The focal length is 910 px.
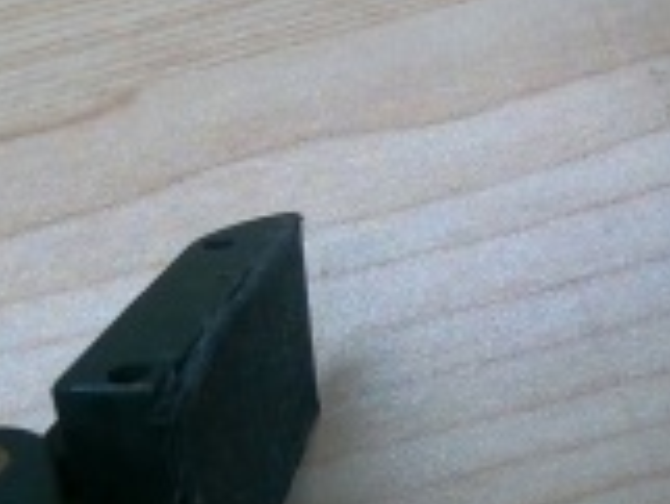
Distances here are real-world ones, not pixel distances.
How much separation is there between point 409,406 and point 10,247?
0.055 metres

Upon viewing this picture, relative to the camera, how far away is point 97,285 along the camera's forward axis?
12.0 centimetres

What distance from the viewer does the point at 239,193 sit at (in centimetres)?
12.3

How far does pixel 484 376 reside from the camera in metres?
0.104

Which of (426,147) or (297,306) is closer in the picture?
(297,306)

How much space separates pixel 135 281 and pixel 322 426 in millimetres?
31

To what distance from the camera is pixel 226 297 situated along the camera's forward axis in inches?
3.05

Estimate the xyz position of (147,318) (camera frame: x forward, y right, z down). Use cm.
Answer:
(7.6, -1.4, 0.5)

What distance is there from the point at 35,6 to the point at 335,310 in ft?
0.224

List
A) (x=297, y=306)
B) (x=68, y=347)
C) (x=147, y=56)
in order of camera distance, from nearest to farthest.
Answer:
(x=297, y=306) < (x=68, y=347) < (x=147, y=56)

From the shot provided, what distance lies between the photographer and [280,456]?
86 millimetres

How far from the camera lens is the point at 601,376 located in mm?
101

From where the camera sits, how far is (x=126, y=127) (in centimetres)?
13.1

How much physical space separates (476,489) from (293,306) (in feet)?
0.097

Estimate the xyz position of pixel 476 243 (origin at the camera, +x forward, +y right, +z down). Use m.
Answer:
(0.113, 0.018, -0.001)

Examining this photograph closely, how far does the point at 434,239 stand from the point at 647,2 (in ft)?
0.161

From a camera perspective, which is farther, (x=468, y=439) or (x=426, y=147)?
(x=426, y=147)

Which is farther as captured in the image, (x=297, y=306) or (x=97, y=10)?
(x=97, y=10)

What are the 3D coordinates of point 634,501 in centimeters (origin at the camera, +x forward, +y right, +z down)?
(9.3, 3.2, 2.7)

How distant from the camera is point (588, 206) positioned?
112mm

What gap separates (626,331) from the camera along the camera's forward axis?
0.338 ft

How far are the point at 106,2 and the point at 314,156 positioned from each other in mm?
43

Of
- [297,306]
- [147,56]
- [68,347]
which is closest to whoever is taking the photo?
[297,306]
